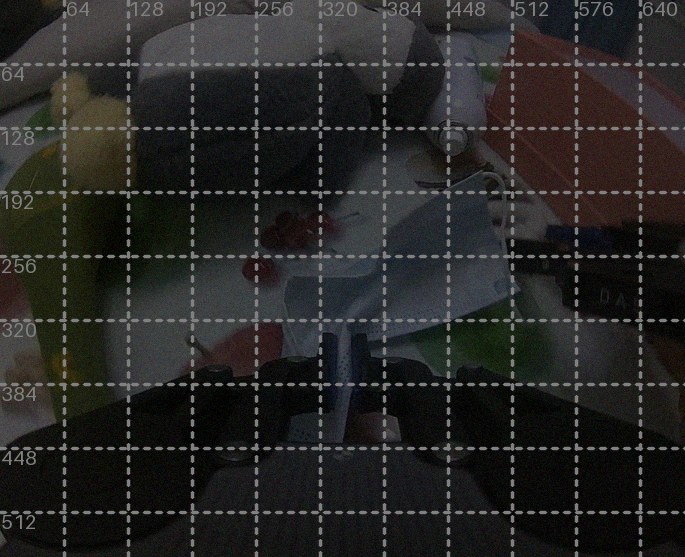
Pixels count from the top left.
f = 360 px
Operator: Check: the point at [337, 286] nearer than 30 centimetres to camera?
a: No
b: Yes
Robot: b
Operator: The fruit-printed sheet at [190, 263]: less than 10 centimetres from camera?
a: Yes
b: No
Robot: b
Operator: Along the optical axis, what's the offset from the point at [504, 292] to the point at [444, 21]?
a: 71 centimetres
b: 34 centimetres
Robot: b
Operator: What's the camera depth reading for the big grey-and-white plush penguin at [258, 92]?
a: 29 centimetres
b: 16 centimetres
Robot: b
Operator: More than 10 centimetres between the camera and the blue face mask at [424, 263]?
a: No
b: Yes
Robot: b
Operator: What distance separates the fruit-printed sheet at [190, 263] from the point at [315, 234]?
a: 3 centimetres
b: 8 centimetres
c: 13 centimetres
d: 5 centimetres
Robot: b
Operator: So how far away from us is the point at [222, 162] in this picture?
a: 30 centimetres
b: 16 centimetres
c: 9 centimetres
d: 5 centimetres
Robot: b
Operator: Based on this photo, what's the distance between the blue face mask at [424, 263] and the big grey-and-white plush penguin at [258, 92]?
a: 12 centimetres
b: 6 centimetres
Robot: a
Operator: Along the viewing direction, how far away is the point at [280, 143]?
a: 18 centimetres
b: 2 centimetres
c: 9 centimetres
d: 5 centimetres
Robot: a
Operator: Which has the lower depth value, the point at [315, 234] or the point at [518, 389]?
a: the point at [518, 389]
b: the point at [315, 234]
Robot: a
